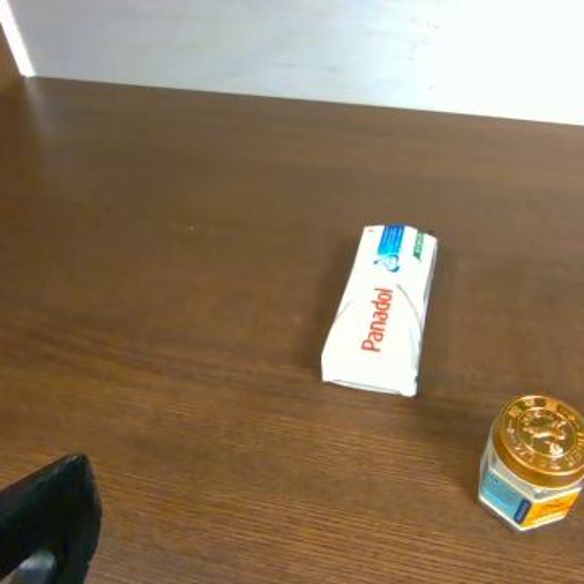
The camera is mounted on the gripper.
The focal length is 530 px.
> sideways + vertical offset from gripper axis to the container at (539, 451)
Move the gripper 0.073 m right and 0.076 m down.
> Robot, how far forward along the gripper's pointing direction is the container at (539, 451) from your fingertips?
Approx. 0.089 m.
